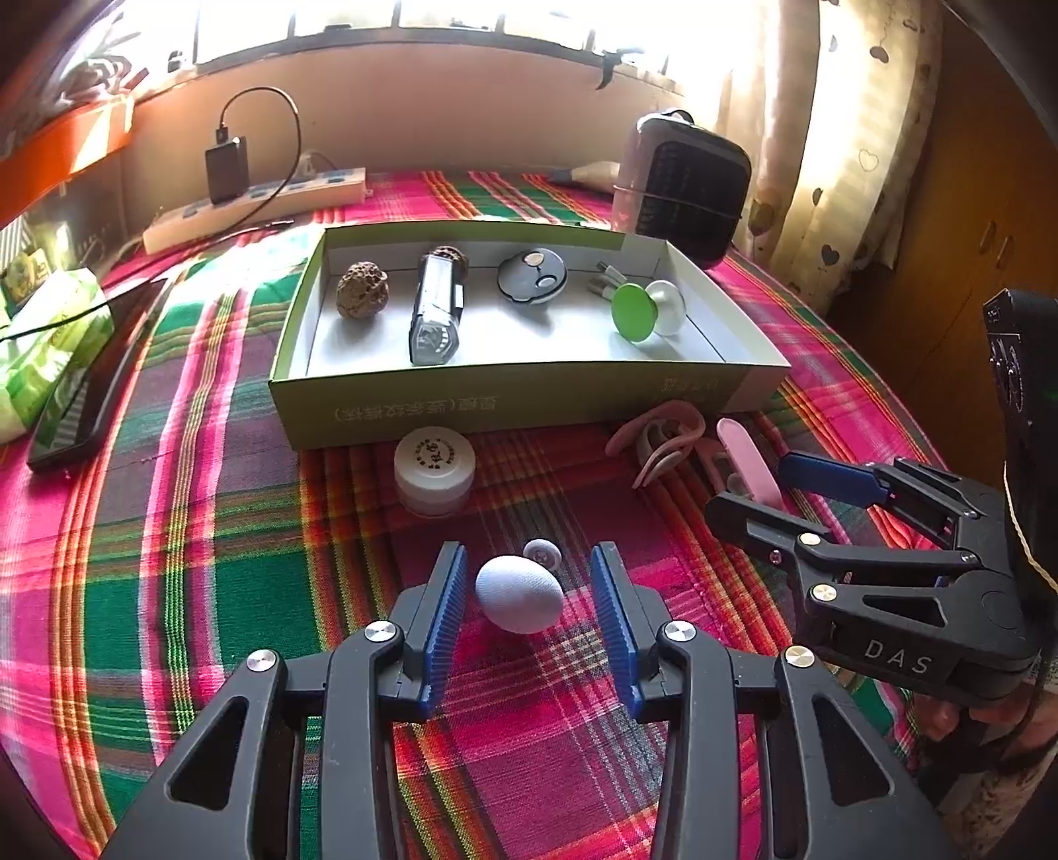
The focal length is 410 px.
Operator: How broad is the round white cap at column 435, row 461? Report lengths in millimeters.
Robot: It measures about 25 mm.
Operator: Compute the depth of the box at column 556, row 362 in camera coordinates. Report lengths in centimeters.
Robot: 14.0 cm or so.
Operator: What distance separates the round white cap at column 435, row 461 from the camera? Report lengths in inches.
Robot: I'd say 5.0 in.
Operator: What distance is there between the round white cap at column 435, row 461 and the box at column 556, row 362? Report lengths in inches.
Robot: Just about 2.1 in.
